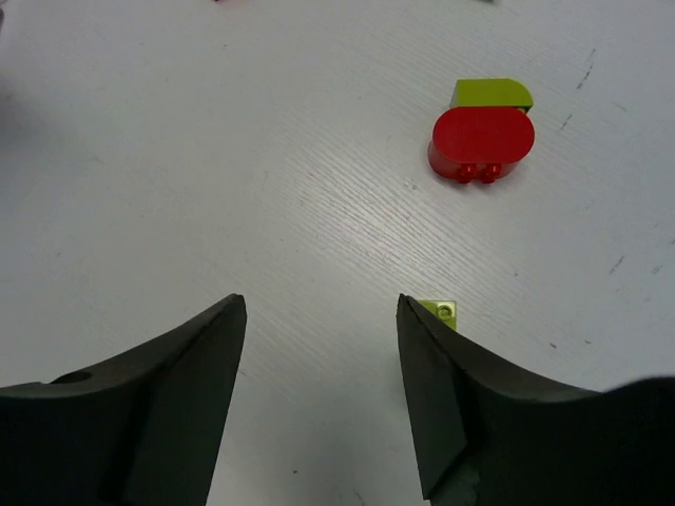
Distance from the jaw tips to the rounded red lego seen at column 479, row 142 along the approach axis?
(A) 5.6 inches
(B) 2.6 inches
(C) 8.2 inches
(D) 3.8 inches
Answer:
(A)
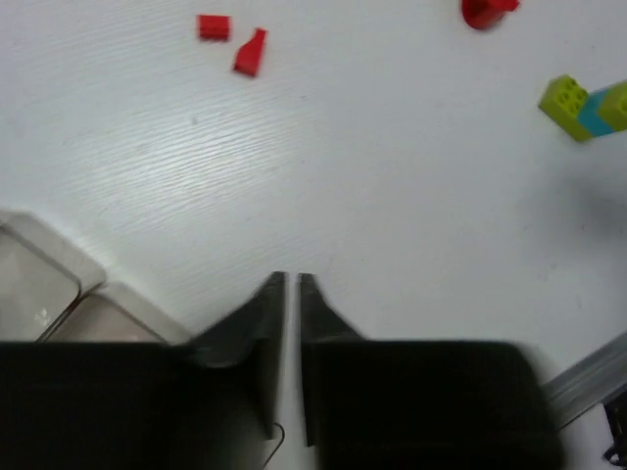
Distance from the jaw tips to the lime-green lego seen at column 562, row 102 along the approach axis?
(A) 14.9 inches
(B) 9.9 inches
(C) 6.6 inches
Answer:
(B)
